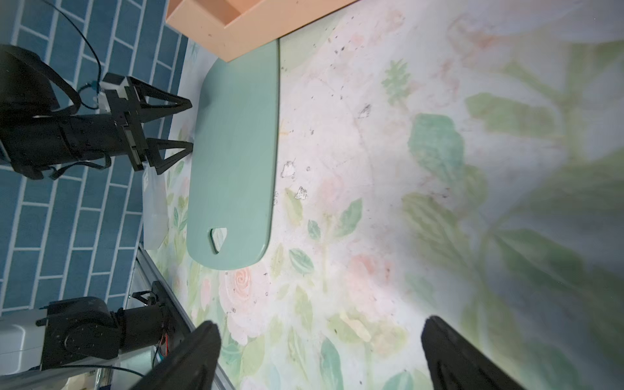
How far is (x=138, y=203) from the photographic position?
595 millimetres

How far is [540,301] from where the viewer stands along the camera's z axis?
0.11 metres

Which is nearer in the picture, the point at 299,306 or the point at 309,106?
the point at 299,306

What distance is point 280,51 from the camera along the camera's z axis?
0.904 feet

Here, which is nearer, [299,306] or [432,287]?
[432,287]

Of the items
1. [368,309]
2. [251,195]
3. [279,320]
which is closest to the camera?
[368,309]

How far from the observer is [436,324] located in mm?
87

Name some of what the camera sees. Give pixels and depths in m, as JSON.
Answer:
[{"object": "board", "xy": [236, 151], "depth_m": 0.311}, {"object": "frosted pale sheet", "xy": [155, 209], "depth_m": 0.488}]

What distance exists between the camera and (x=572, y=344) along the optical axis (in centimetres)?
10.1

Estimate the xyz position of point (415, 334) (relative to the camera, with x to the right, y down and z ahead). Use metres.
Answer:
(0.066, 0.081, 0.142)

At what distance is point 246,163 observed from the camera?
29.1 cm

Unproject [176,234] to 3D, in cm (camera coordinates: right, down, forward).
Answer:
(-26.1, 6.2, 42.0)

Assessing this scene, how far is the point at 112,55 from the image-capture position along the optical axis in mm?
497

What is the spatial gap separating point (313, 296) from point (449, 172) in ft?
0.47

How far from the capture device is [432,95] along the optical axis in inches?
6.02

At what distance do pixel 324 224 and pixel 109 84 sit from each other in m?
0.34

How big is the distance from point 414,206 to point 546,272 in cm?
7.0

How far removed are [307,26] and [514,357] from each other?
1.019 feet
